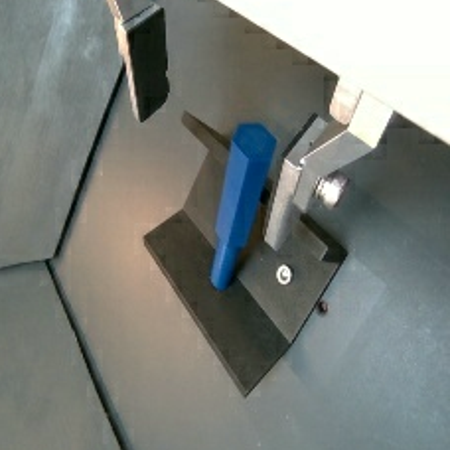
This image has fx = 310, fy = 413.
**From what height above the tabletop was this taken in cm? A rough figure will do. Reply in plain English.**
The lens's height over the tabletop is 21 cm.

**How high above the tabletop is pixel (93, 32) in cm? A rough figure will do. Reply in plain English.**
Relative to the tabletop, the height of pixel (93, 32) is 3 cm.

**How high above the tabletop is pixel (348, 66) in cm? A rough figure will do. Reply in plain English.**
Relative to the tabletop, the height of pixel (348, 66) is 15 cm.

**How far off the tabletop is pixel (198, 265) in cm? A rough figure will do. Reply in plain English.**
Pixel (198, 265) is 2 cm above the tabletop.

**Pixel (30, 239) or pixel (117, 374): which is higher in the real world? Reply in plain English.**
The one that's higher is pixel (30, 239).

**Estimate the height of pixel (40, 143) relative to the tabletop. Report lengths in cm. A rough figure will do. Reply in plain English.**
Measured up from the tabletop, pixel (40, 143) is at 4 cm.

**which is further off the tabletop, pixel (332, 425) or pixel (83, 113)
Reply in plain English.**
Of pixel (332, 425) and pixel (83, 113), pixel (83, 113) is higher.

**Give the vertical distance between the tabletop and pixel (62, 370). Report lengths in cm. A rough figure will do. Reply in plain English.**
Pixel (62, 370) is 2 cm above the tabletop.

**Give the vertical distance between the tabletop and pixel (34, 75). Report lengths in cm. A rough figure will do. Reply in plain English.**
Relative to the tabletop, the height of pixel (34, 75) is 6 cm.

